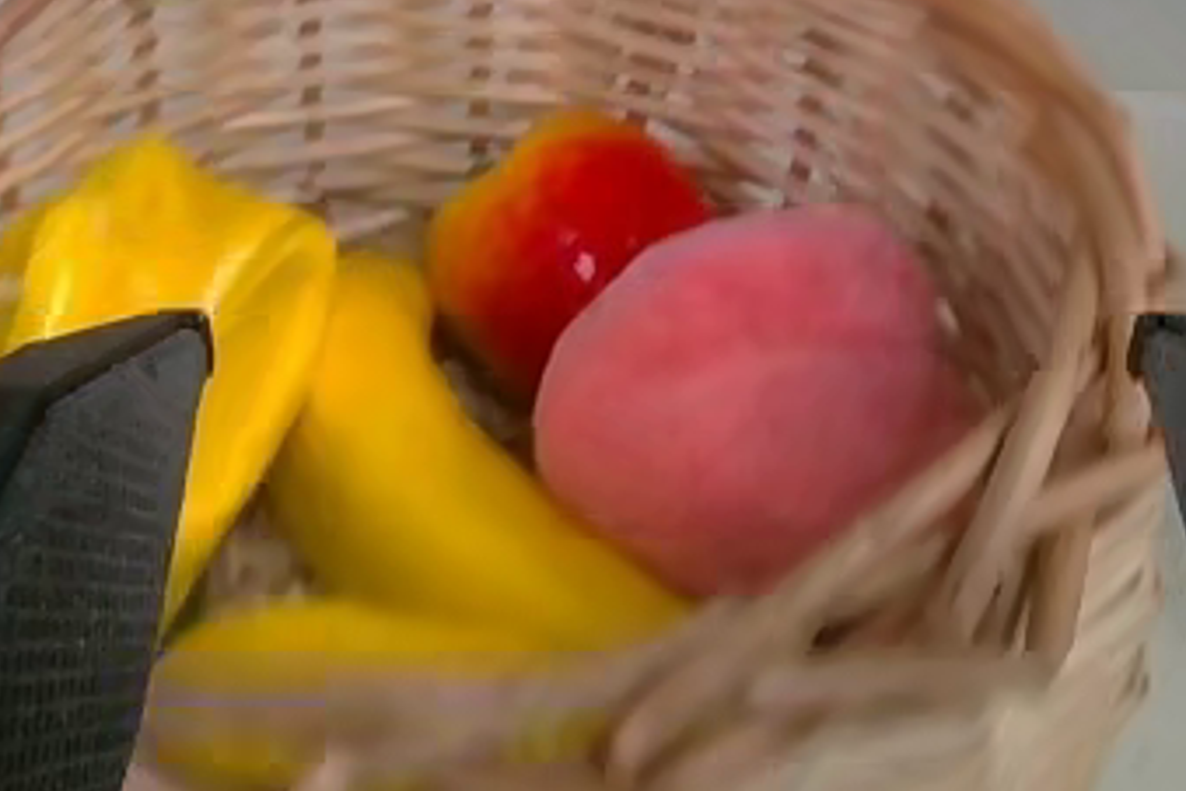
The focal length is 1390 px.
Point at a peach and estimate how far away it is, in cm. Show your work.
Position in the image: (746, 386)
Opposite edges: (577, 512), (917, 260)
Span in the image = √((917 - 577)² + (512 - 260)²) = 423 px
Physical span ≈ 6.3 cm
Depth = focal length · physical span / span in the image = 1390 · 6.3 / 423 = 20.7 cm
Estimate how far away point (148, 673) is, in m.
0.093
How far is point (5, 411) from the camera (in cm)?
7.8
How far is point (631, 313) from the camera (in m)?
0.207
